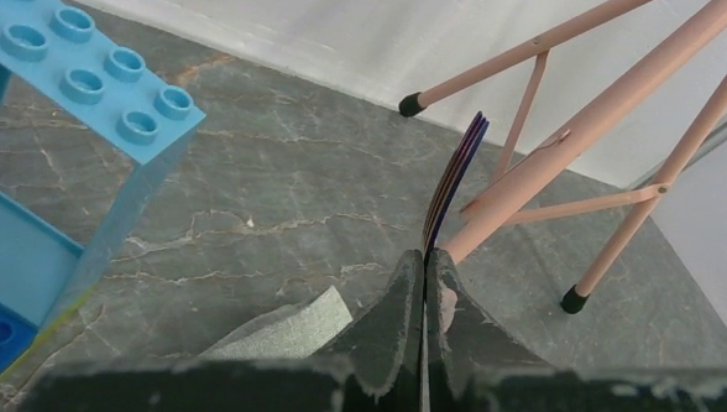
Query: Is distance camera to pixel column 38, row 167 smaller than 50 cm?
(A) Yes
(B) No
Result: (A)
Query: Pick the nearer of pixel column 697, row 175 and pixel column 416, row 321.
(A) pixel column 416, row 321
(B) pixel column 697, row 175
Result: (A)
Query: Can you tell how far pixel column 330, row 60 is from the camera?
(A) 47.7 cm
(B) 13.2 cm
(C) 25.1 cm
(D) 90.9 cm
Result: (A)
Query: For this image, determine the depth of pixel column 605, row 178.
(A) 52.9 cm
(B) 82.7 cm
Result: (B)
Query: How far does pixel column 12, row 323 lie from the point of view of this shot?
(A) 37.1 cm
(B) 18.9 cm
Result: (B)
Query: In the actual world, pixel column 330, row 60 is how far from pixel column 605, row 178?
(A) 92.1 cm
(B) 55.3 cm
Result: (B)
